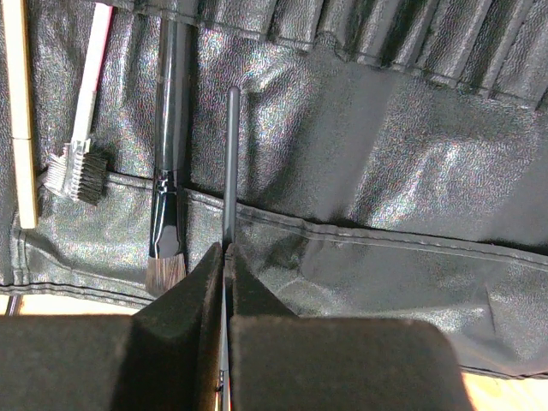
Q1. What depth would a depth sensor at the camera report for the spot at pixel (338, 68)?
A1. 135 millimetres

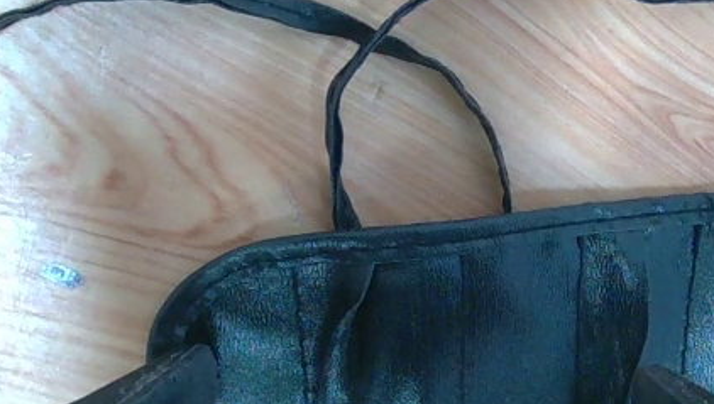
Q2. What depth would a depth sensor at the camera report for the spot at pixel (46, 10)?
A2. 134 millimetres

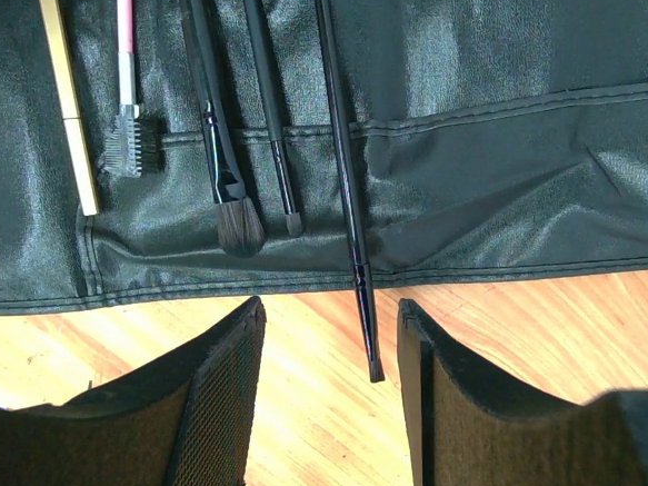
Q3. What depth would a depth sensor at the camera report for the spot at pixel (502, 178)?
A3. 195 millimetres

